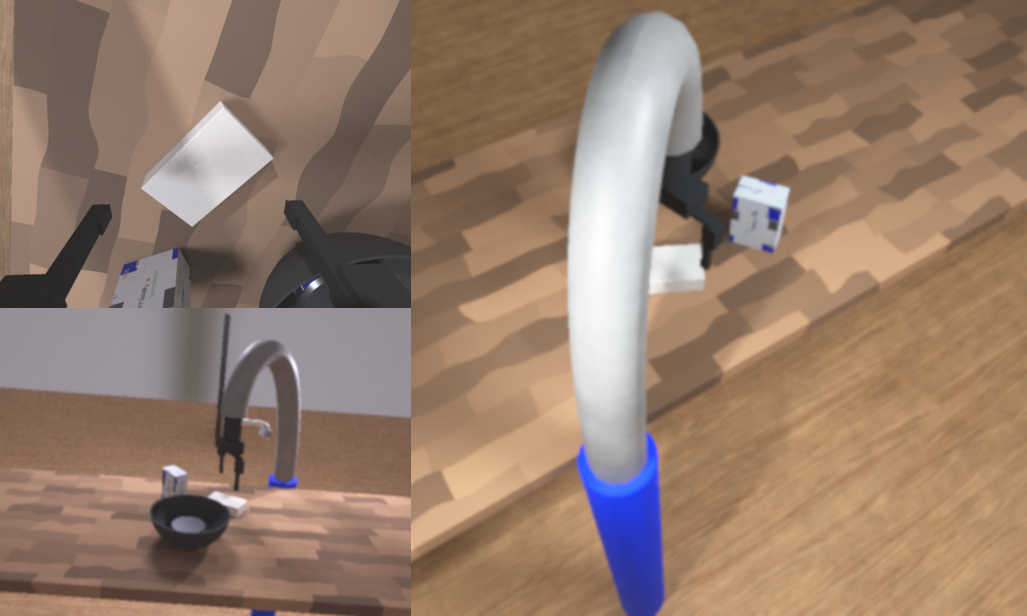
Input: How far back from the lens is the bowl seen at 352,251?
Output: 18.6 cm
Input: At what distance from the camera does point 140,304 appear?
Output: 21.1 cm
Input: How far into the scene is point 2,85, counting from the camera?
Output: 85.5 cm
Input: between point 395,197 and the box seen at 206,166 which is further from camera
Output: point 395,197
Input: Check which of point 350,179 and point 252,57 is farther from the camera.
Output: point 350,179
